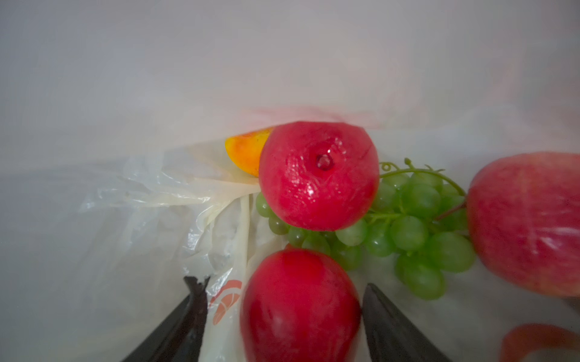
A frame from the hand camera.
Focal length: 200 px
Compared with the orange fruit at (244, 146), does the red apple at (524, 190) need the focus ring turned more toward minimum focus?
(1) yes
(2) no
1

Would a stick that only spans the distance from the camera to the red fruit at (319, 160) be long enough to touch the orange fruit at (244, 146) from the camera?
(1) yes
(2) no
2

Does the left side of the frame lie nearer to the red apple at (524, 190) than the right side does?
(1) no
(2) yes
1

Measured horizontally, which is nearer the left border of the photo: the orange fruit at (244, 146) or the red apple at (524, 190)?
(1) the orange fruit
(2) the red apple
1

